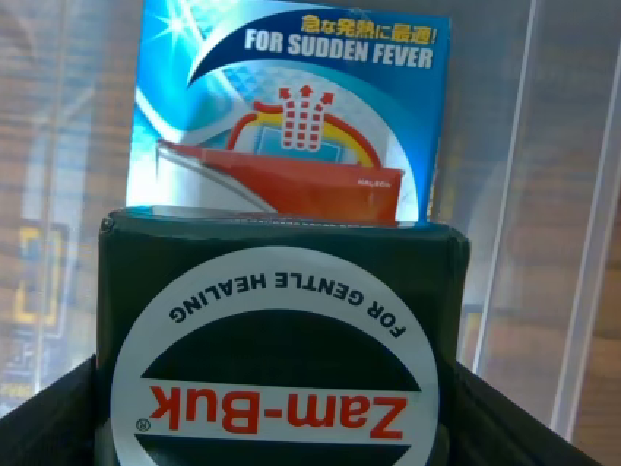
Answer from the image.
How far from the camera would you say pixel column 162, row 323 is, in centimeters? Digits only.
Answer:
7.5
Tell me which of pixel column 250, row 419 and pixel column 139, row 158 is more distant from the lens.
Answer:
pixel column 139, row 158
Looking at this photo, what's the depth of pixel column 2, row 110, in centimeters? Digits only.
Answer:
18.1
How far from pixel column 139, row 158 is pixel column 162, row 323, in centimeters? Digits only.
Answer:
9.4
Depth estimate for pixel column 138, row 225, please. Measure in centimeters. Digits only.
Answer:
7.5
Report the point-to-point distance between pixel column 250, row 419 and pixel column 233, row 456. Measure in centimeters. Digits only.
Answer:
0.7
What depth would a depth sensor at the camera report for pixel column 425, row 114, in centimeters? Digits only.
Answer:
16.4
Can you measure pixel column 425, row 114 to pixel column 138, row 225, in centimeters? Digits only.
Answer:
11.8
